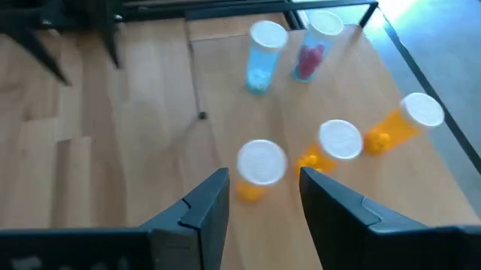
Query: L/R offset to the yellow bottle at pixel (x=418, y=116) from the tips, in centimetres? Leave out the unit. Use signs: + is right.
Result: 10.2
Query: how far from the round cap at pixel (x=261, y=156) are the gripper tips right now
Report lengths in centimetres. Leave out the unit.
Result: 2.6
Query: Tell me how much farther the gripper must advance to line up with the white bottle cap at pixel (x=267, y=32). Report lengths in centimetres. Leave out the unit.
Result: 9.5
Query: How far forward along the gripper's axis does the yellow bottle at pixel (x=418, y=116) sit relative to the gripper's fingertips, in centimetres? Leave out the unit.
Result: 5.5
